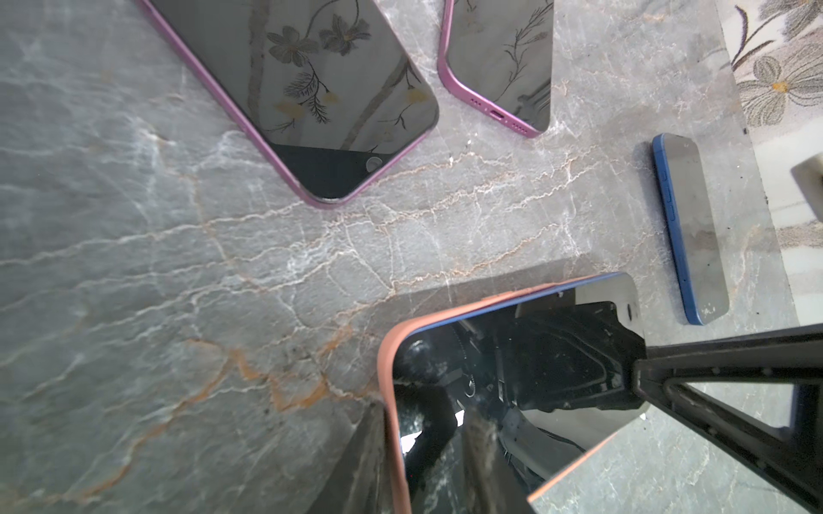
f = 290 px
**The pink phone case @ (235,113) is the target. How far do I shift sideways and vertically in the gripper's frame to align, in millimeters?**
left 55 and up 84

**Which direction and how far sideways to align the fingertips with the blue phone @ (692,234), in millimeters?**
right 222

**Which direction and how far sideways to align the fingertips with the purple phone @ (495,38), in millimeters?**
right 41

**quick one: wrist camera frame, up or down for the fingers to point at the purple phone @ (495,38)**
up

